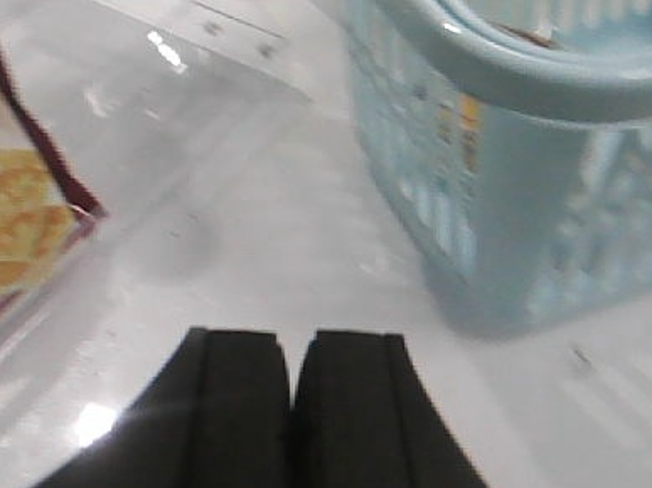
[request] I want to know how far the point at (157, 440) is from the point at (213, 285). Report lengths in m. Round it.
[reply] 0.35 m
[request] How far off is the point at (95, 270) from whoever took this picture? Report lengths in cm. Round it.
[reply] The point at (95, 270) sits about 44 cm away.
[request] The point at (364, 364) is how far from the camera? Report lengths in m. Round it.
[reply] Maybe 0.11 m.
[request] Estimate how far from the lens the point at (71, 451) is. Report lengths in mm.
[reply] It's roughly 371 mm from the lens.
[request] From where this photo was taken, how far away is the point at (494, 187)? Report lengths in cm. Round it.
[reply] Looks like 33 cm.
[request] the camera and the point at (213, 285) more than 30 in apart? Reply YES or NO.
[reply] NO
